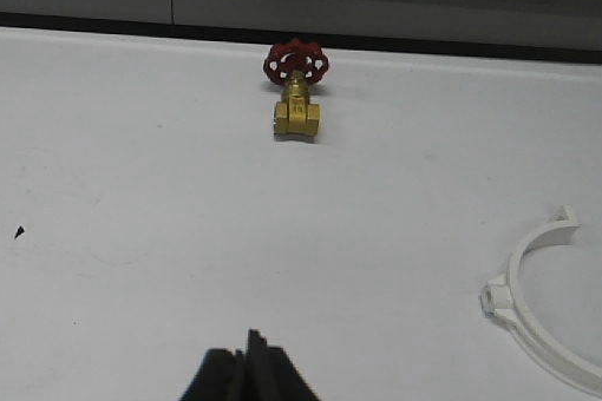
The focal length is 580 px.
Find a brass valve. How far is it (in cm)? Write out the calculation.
Location: (295, 64)
Opposite edges: (290, 133), (297, 39)
Apparent size = sqrt((297 - 290)^2 + (133 - 39)^2) = 94 px
Actual size: about 7.6 cm
Depth = focal length * actual size / apparent size = 580 * 7.6 / 94 = 46.9 cm
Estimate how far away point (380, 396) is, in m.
0.334
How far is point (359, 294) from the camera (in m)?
0.376
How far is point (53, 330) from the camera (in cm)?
34.8
